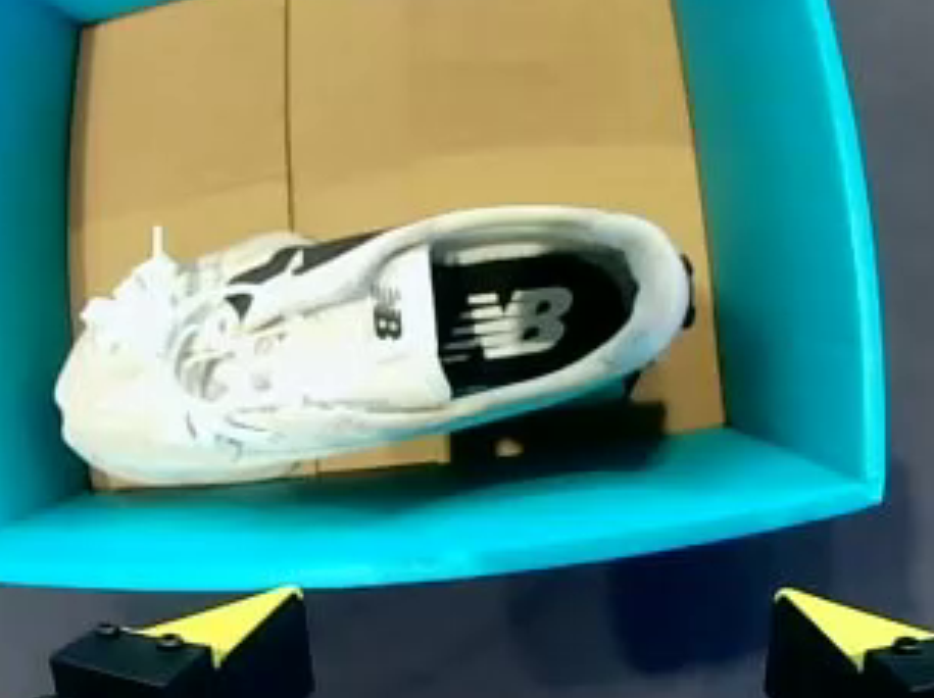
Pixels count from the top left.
shallower of the black insole and the shoe ... the shoe
Euclidean the shoe at pixel (264, 356)–the black insole at pixel (522, 316) ... 10.6 cm
the shoe aperture needed ... 7.0 cm
